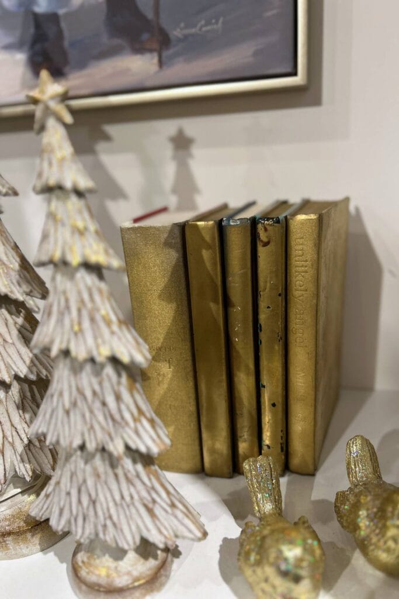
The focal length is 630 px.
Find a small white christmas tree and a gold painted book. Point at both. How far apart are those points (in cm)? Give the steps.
Small white christmas tree: pixel (93, 372), depth ≈ 40.7 cm
Gold painted book: pixel (314, 324), depth ≈ 50.4 cm
Difference across the image ≈ 16.3 cm
Depth difference = 50.4 − 40.7 = 9.7 cm
Total distance = √(difference across the image² + depth difference²) = √(16.3² + 9.7²) = 19.0 cm
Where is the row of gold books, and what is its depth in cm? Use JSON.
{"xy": [240, 330], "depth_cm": 51.2}
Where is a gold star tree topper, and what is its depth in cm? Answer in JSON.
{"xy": [49, 101], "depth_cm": 38.0}
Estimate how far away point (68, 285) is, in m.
0.397
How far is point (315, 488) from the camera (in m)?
0.531
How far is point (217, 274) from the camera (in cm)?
49.6
